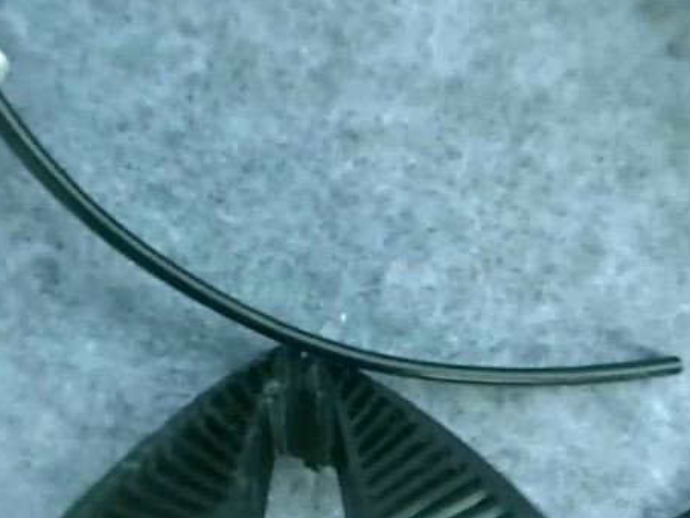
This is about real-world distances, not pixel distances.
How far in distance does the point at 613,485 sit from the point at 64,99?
12.4cm

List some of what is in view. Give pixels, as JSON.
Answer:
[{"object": "thin black cord", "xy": [136, 253]}]

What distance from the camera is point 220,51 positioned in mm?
124

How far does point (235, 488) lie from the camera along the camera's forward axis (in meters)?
0.09

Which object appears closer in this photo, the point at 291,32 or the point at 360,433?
the point at 360,433

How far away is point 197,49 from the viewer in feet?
0.41

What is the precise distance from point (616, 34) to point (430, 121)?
3.8 centimetres

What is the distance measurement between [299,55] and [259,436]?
6.7 cm

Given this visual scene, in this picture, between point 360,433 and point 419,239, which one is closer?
point 360,433

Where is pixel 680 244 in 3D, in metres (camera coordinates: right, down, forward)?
(0.063, -0.003, 0.129)

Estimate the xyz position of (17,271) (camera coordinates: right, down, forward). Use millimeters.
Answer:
(-58, 2, 125)

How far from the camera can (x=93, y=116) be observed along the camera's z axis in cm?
12.4

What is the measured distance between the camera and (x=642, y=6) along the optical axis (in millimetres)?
124

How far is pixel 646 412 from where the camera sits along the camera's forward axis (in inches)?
5.15

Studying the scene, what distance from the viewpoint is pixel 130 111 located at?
0.12 meters

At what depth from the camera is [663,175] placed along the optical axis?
5.02 inches

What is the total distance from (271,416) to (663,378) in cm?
7.5
